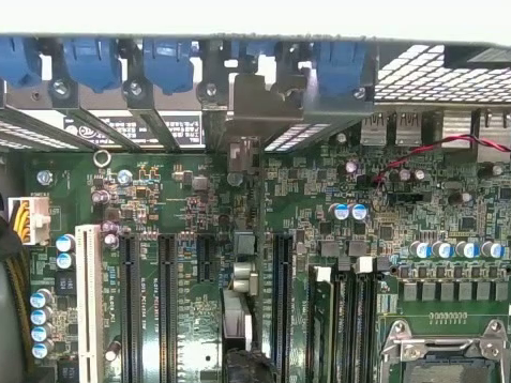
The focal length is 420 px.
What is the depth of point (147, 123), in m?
0.139
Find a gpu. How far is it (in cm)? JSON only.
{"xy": [240, 316], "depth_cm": 16.1}
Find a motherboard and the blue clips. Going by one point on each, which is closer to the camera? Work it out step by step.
Motherboard: at (179, 187), depth ≈ 22.4 cm
Blue clips: at (88, 59), depth ≈ 10.0 cm
Depths: 10.0 < 22.4
Closer to the camera: blue clips
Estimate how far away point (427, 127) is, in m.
0.212
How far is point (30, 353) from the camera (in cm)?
22.8
